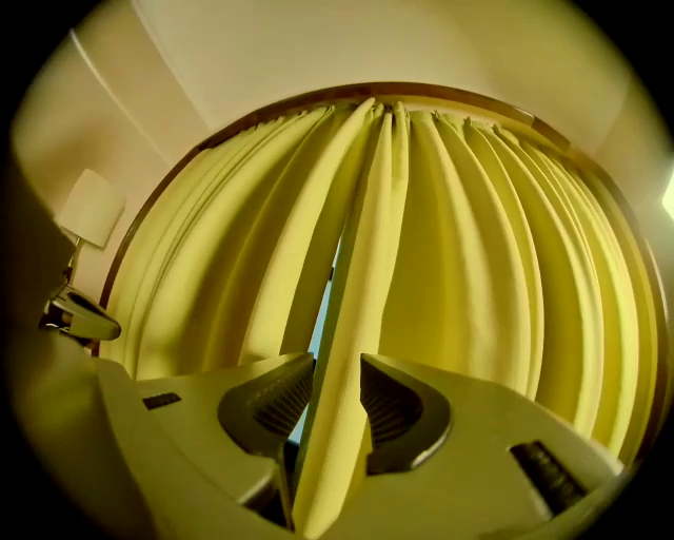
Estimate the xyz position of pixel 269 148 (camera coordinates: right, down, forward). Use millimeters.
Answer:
(-242, -417, 444)

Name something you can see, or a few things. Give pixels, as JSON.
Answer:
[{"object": "white-shaded wall lamp", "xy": [91, 206]}, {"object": "brown rail", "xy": [369, 93]}]

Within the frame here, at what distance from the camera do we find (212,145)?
0.727 metres

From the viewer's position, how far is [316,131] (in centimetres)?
51.0

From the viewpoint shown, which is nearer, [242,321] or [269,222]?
[242,321]

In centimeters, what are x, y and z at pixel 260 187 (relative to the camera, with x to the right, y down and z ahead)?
(-22.9, -23.8, 40.5)

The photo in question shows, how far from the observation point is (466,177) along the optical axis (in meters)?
0.304

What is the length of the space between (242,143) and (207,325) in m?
0.880

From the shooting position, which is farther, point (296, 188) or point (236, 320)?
point (296, 188)

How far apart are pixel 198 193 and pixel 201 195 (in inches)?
1.81

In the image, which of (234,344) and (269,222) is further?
(269,222)

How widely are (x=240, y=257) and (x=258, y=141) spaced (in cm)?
67.0

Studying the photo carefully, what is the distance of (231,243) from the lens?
0.342 meters

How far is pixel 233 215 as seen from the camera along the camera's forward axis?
0.354 metres

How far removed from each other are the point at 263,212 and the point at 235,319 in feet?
0.847

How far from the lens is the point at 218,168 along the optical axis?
54.5 centimetres

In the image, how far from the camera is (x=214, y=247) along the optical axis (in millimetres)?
320

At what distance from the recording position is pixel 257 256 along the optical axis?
0.291 m
